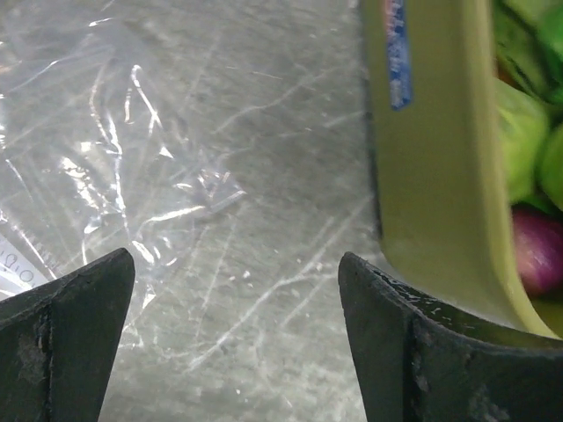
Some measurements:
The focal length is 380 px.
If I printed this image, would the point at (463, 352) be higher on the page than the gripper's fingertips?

No.

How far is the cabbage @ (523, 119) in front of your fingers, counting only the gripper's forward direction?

0.121 metres along the approach axis.

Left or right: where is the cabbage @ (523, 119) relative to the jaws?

Easy: right.

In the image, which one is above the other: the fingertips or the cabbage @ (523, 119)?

The cabbage @ (523, 119) appears above the fingertips in the image.

